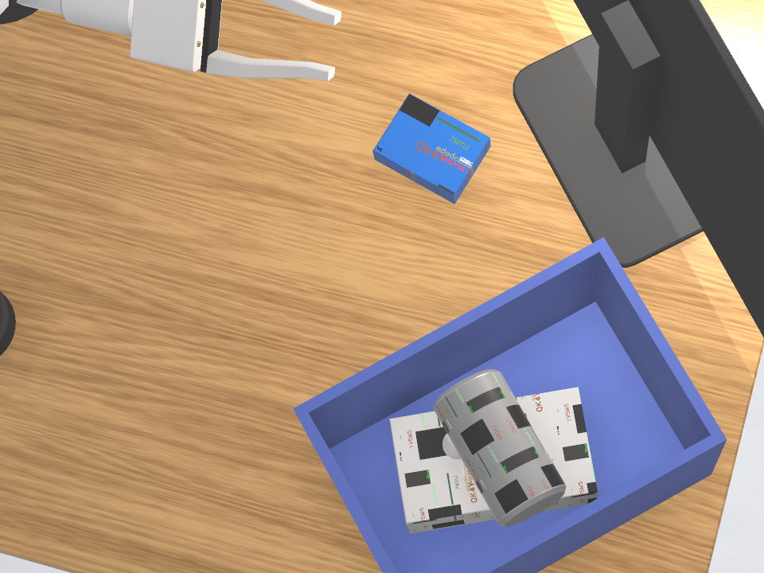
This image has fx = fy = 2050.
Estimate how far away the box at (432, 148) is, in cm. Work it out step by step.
Real size ≈ 9.3 cm
Opposite edges: (389, 124), (474, 172)
Size in pixels = √((474 - 389)² + (172 - 124)²) = 98 px
Depth = focal length × real size / size in pixels = 2050 × 9.3 / 98 = 194.5 cm
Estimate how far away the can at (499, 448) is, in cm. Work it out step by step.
Real size ≈ 12.9 cm
Opposite edges: (461, 380), (537, 513)
Size in pixels = √((537 - 461)² + (513 - 380)²) = 153 px
Depth = focal length × real size / size in pixels = 2050 × 12.9 / 153 = 172.8 cm
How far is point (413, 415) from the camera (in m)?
1.817
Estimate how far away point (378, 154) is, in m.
1.925
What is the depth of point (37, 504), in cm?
189.0
